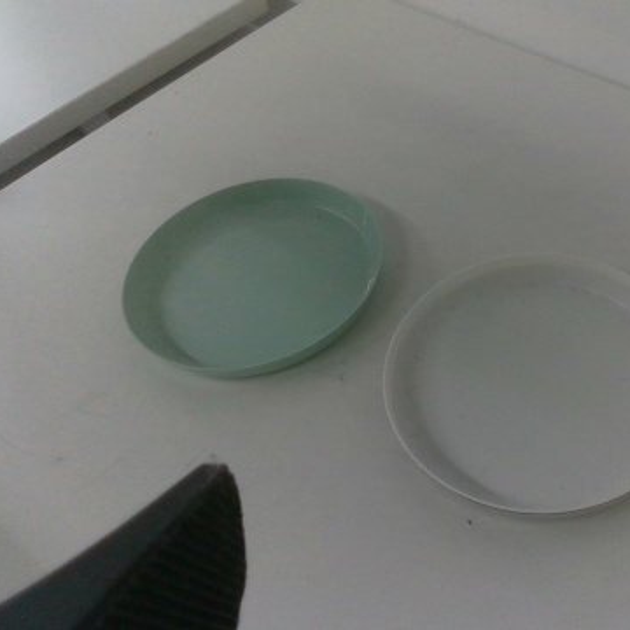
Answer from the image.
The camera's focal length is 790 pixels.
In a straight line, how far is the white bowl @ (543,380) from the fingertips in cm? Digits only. 37.9
